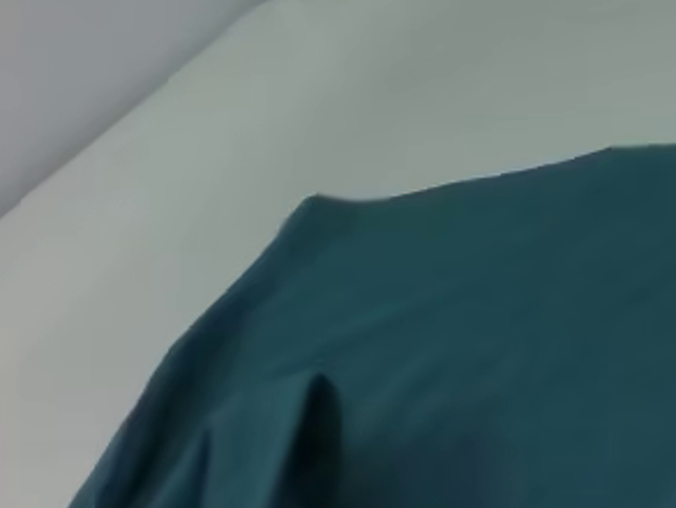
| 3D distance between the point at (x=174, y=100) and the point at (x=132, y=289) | 339 millimeters |
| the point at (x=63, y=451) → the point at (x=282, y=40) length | 519 millimeters |
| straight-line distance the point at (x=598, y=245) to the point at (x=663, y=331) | 80 millimeters |
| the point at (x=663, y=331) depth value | 474 millimeters |
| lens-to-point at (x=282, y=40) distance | 1076 millimeters |
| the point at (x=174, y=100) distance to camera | 1067 millimeters |
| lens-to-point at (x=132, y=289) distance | 756 millimeters |
